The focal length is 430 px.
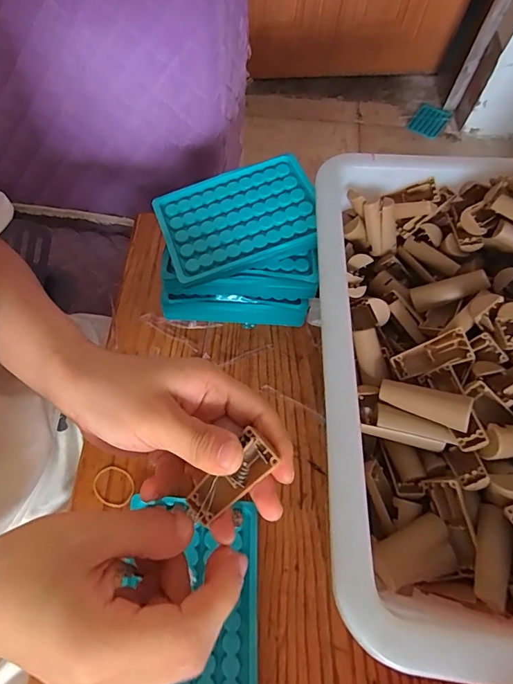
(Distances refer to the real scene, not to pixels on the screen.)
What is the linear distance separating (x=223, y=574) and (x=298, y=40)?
1516 millimetres

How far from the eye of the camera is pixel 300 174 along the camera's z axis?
0.362m

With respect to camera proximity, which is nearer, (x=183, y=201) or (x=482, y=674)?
(x=482, y=674)

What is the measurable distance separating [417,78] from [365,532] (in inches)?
68.32

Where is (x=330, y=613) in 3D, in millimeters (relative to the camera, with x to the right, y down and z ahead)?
(46, 179, 330)

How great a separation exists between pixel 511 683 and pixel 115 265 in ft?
1.590

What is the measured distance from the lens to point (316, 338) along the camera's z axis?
41.1 cm

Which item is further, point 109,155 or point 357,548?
point 109,155

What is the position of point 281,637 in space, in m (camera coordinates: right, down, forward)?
(0.012, 0.193, 0.324)

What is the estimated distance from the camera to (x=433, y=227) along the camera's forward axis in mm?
357

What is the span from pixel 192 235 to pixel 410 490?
236 mm

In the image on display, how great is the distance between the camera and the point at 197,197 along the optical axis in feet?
1.167

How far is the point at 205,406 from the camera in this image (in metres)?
0.226

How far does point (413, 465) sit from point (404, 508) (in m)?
0.025

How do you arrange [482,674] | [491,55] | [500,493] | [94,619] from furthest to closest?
[491,55]
[500,493]
[482,674]
[94,619]

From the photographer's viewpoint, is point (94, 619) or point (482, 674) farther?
point (482, 674)

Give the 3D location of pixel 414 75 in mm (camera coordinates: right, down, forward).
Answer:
(566, -980, 1510)

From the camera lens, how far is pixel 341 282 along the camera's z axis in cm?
28.2

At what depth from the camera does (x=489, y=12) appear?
1306mm

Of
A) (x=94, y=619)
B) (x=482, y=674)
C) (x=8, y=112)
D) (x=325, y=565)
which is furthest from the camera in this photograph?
(x=8, y=112)

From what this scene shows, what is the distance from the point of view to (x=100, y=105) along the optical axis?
0.410 meters

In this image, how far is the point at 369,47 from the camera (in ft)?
4.331

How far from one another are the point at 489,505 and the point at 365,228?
207 mm
